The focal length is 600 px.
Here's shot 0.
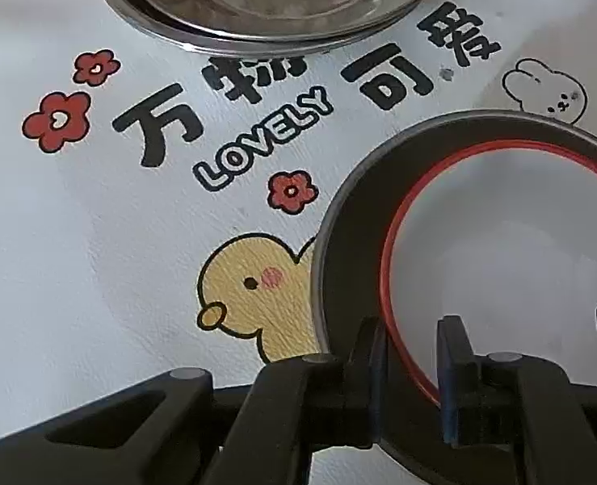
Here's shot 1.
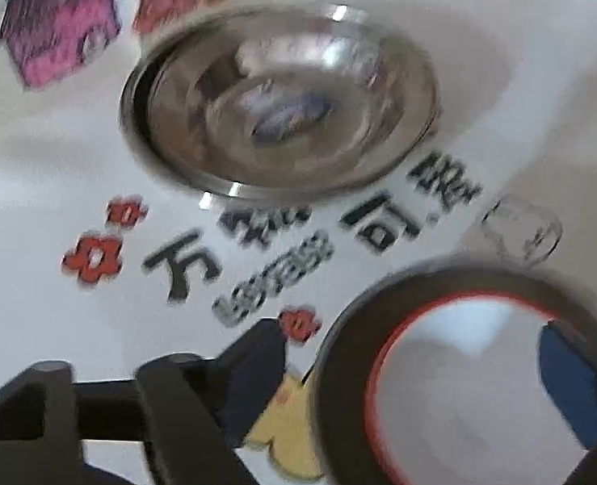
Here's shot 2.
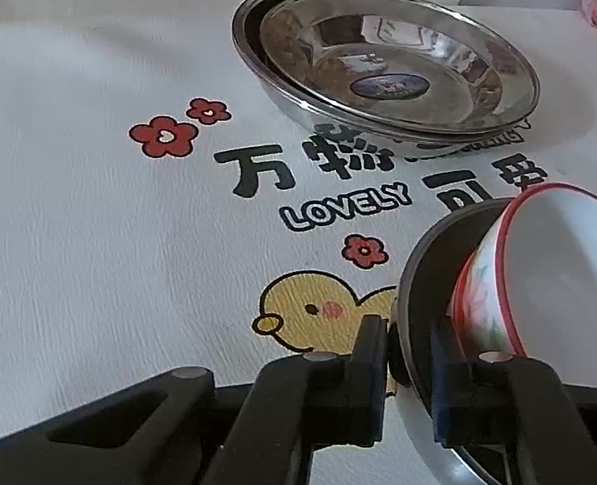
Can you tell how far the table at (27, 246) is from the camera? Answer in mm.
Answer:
213 mm
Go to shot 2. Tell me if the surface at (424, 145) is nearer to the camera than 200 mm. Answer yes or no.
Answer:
no
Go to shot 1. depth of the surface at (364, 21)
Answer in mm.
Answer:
349 mm
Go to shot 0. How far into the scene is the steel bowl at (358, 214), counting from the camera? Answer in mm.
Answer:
167 mm
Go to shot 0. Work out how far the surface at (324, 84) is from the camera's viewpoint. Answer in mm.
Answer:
251 mm
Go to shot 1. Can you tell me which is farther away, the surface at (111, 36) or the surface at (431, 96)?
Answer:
the surface at (111, 36)
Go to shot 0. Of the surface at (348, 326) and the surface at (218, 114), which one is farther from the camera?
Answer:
the surface at (218, 114)
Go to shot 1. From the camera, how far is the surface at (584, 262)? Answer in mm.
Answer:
284 mm
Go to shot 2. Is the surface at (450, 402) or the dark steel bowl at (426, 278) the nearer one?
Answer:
the surface at (450, 402)
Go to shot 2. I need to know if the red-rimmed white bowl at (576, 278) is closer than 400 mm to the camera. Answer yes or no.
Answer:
yes
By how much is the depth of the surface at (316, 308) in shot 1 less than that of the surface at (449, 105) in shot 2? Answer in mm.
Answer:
50 mm
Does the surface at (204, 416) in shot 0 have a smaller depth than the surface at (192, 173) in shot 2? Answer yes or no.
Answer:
yes
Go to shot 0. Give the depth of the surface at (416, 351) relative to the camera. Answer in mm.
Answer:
154 mm
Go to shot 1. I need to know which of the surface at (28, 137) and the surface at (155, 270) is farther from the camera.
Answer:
the surface at (28, 137)
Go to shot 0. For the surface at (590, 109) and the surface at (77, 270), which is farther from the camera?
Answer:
the surface at (590, 109)
